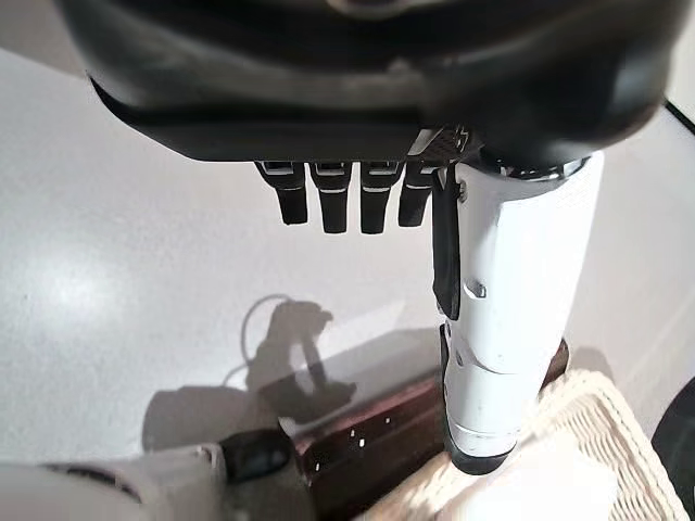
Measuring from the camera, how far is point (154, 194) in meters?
0.63

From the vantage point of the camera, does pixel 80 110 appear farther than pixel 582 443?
Yes

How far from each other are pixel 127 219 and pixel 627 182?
125.2cm

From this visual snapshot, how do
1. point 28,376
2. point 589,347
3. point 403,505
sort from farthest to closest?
point 589,347 > point 28,376 > point 403,505

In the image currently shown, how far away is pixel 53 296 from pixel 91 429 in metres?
0.21

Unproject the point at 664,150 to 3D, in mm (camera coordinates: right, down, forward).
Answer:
(982, -332, 1112)

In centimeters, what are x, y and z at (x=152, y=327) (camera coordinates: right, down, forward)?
(-32.9, 11.8, 57.3)

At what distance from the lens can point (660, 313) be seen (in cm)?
88.9

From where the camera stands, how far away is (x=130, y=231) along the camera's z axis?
60.6cm

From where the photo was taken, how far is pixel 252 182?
692 millimetres

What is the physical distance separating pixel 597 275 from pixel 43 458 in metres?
1.13

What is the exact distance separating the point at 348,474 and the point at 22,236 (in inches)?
24.84

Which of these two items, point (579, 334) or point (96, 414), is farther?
point (579, 334)

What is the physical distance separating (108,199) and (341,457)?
0.59m

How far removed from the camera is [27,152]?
59.6 centimetres

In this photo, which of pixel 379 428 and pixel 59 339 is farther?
pixel 59 339

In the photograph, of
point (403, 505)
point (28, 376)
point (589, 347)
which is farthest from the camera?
point (589, 347)

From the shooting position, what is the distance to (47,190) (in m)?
0.59

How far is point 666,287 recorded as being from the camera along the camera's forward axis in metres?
0.93

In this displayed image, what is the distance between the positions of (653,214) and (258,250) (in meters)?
1.09

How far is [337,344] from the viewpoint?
0.64m

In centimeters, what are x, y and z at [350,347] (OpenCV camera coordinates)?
(-1.0, 17.2, 64.9)

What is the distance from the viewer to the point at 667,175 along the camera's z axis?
3.535ft
